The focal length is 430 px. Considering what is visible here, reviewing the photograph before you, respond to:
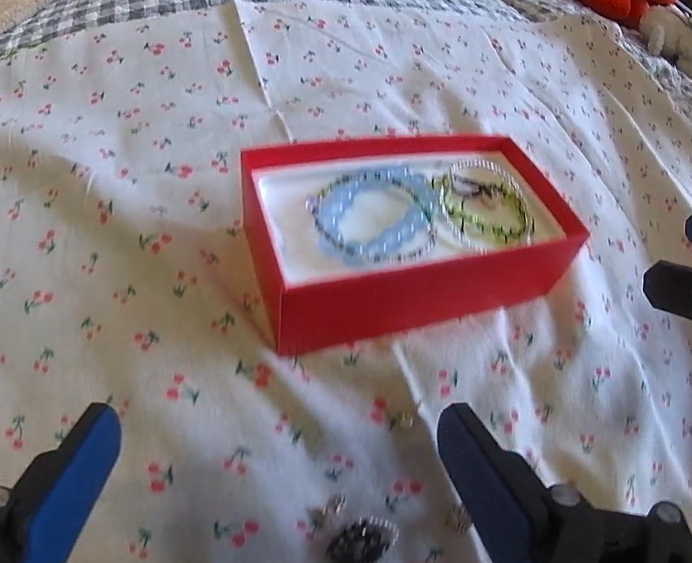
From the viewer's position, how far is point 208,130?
0.275 meters

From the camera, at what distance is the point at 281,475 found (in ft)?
0.561

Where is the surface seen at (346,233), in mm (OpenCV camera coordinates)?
(0, -23, 203)

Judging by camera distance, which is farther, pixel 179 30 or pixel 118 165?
pixel 179 30

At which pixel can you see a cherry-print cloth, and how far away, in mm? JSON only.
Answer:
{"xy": [18, 288], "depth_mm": 190}

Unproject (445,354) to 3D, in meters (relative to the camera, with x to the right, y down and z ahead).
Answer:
(0.053, 0.037, 0.218)

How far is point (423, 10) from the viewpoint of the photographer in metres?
0.419

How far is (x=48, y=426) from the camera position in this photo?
0.514ft

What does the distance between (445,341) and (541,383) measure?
6.4 cm

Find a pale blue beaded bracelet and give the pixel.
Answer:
(367,229)

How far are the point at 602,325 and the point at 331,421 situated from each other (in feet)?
0.616

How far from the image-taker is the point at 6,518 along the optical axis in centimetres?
5.1

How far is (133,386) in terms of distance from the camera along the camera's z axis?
0.577ft

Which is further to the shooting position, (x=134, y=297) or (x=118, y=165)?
(x=118, y=165)

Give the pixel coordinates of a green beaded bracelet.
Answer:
(485, 205)

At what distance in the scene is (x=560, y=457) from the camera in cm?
19.7

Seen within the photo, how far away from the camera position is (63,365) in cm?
17.4

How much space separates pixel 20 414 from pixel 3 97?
28.9cm

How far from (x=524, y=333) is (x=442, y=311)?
0.060 metres

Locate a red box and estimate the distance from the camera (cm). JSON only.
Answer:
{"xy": [423, 288], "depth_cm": 19.1}

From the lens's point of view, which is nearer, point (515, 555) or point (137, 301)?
point (515, 555)
